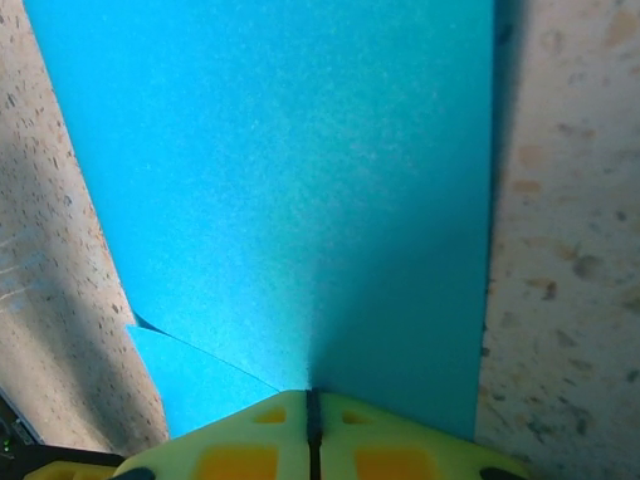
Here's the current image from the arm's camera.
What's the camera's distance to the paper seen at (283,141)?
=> 7.6 cm.
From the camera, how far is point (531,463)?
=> 6.5 cm.
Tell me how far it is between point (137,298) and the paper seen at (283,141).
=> 8.4 cm.
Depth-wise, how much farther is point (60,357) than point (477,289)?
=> 17.3 cm.
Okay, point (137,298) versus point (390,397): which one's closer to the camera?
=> Point (390,397).
